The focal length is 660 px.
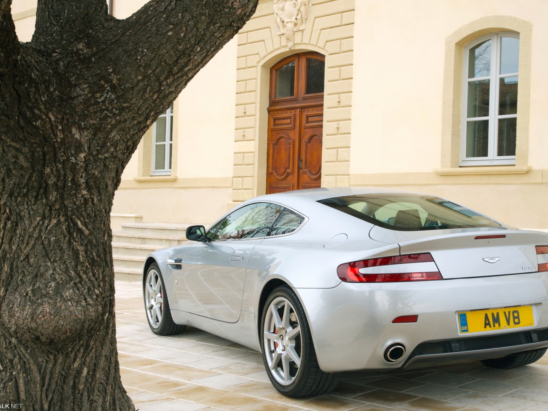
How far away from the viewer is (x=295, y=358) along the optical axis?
14.0 feet

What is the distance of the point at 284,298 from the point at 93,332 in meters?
1.45

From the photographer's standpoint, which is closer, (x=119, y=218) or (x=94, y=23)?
(x=94, y=23)

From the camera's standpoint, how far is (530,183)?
10029 millimetres

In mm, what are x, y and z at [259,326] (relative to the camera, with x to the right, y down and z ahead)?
(-106, 868, 4756)

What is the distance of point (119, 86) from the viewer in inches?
129

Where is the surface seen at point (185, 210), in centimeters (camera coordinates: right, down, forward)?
(-208, 11, 1561)

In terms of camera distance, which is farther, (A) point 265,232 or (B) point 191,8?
(A) point 265,232

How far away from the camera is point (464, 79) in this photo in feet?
36.8

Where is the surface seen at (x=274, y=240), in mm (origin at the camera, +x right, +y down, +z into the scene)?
(6, 256, 4879)

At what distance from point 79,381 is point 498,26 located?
935 cm

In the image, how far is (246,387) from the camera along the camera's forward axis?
459 centimetres

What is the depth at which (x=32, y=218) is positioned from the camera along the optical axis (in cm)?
319

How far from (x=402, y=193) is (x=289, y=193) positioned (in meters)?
0.89

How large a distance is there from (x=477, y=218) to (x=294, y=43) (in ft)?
31.3

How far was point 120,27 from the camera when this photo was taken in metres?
3.45

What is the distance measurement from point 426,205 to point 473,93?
6.92 meters

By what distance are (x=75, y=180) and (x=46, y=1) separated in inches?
41.5

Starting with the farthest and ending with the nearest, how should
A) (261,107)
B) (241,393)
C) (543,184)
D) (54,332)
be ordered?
(261,107)
(543,184)
(241,393)
(54,332)

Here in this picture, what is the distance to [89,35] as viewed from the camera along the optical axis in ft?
11.1

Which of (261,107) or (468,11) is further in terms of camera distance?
(261,107)

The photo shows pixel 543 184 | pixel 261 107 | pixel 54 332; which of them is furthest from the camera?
pixel 261 107

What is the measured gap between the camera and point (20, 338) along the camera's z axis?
3.17 meters
